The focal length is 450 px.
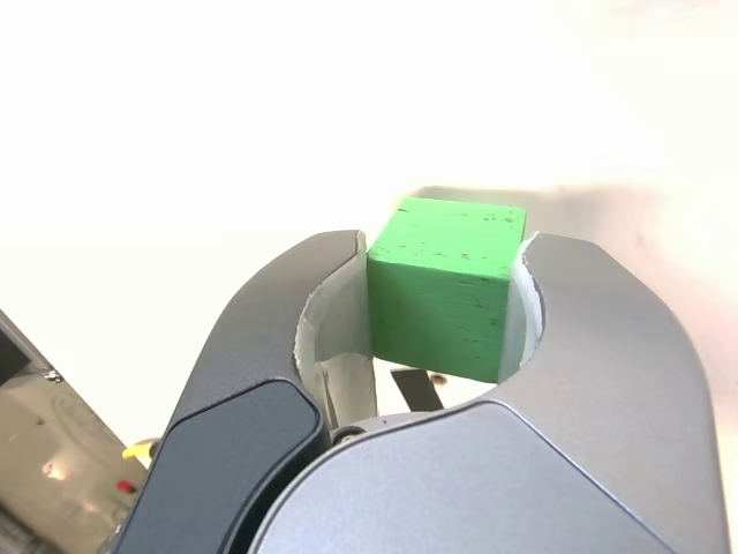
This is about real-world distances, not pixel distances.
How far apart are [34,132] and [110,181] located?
4.4 cm

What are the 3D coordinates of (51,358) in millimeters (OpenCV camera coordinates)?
(-239, 61, 339)

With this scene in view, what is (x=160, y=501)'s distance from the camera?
0.194ft

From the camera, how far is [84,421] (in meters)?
2.205

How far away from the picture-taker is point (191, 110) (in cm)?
18.5

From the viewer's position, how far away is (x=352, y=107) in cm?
16.4

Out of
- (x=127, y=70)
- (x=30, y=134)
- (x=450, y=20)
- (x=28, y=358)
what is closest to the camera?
(x=450, y=20)

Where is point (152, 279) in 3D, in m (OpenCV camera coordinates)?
(-0.120, 0.001, 0.253)

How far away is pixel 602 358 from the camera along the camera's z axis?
0.068 metres

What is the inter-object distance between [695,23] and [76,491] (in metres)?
3.440

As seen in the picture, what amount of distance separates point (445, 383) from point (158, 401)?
8.57 inches

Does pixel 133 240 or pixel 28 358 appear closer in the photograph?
pixel 133 240

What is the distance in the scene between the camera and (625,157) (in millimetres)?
145

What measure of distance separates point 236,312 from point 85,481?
318.2 cm

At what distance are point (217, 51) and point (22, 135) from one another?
0.129 m

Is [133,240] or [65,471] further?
[65,471]

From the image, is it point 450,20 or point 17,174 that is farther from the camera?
point 17,174

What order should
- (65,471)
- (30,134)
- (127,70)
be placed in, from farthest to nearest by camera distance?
1. (65,471)
2. (30,134)
3. (127,70)

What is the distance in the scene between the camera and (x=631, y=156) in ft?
0.475

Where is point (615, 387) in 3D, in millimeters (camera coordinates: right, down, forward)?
(35, 16, 63)

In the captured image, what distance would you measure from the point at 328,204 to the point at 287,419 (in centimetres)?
13.3

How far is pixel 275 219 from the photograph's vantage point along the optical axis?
0.667 feet

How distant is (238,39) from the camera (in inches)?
6.43
